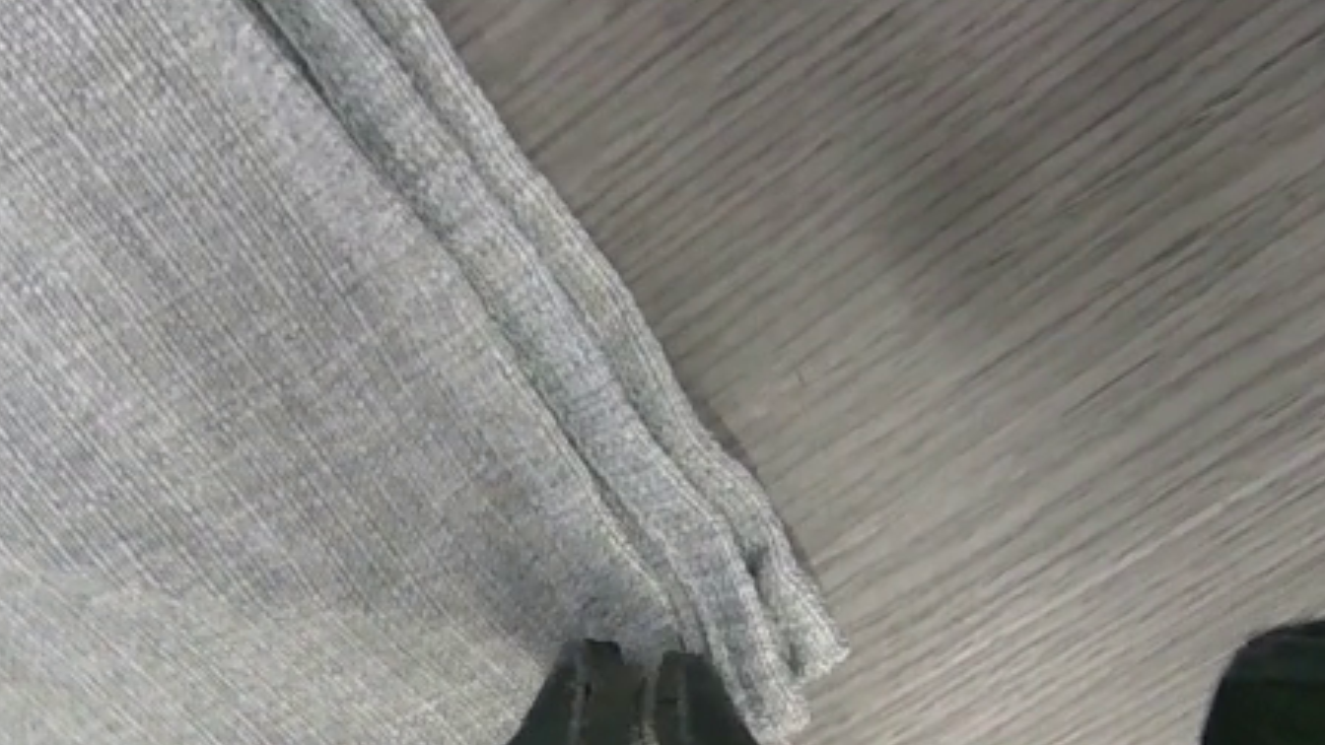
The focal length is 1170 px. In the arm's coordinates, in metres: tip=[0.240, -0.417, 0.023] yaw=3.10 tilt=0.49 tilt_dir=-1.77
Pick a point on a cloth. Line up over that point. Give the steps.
Cloth: at (199, 427)
Spot straight below the gripper: (635, 647)
Gap right in the picture: about -0.051 m
Gap up in the picture: about 0.033 m
Picture right, in the arm's axes = (cos(yaw), sin(yaw)) = (cos(3.10), sin(3.10)) = (-0.999, 0.042)
Picture up, in the arm's axes = (-sin(yaw), cos(yaw)) = (-0.042, -0.999)
Move = gap right * picture right + gap up * picture up = -0.051 * (-0.999, 0.042) + 0.033 * (-0.042, -0.999) = (0.050, -0.035) m
New position = tip + move = (0.240, -0.417) + (0.050, -0.035) = (0.290, -0.452) m
Length of the move = sqrt(0.050^2 + (-0.035)^2) = 0.061 m
Lined up before the move (within 0.02 m)? 0.061 >= 0.02, so no
